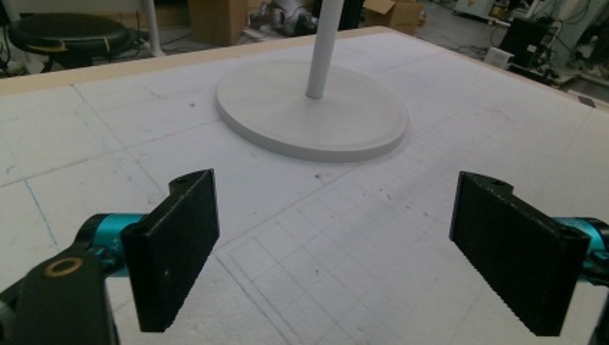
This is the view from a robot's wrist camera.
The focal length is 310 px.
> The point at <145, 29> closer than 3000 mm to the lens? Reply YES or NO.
YES
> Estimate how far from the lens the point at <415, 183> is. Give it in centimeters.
roughly 26.9 cm
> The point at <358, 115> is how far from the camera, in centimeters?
roughly 32.8 cm
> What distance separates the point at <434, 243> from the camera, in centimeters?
roughly 21.7 cm
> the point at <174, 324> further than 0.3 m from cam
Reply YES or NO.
NO
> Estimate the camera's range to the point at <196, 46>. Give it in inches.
roughly 82.8 in
